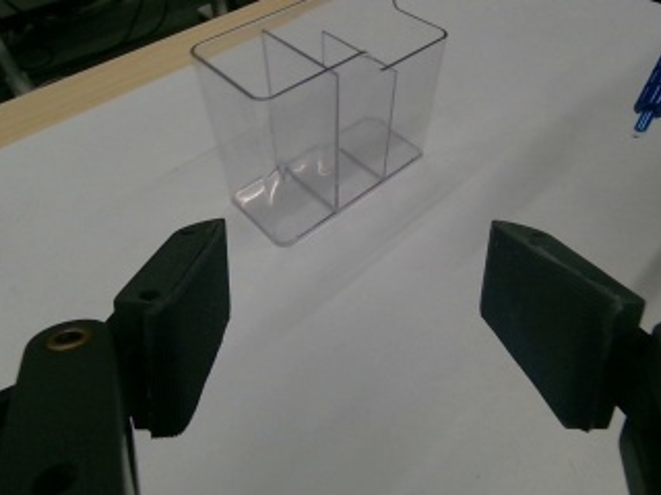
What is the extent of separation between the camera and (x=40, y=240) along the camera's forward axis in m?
0.275

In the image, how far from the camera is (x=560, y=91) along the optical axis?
35.7 cm

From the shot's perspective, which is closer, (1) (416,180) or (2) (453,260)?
(2) (453,260)

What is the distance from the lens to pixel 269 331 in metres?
0.236

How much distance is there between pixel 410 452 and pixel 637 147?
27.0 cm

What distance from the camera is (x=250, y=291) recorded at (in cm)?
25.1

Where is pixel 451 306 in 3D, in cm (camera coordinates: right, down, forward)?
(6.5, 3.2, 24.2)

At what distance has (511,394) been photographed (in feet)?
0.695

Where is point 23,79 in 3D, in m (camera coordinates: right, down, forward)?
(-0.963, -0.529, 1.394)

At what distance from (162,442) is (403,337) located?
0.126 m

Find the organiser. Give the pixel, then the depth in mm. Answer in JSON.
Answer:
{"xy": [325, 114], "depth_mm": 217}

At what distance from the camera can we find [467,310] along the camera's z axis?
0.788 feet

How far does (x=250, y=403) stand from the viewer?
8.37 inches

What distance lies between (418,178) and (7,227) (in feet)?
0.877

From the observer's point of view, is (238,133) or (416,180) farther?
(416,180)

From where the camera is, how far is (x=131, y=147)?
328mm

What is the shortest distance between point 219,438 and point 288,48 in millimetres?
192

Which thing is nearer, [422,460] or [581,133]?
[422,460]
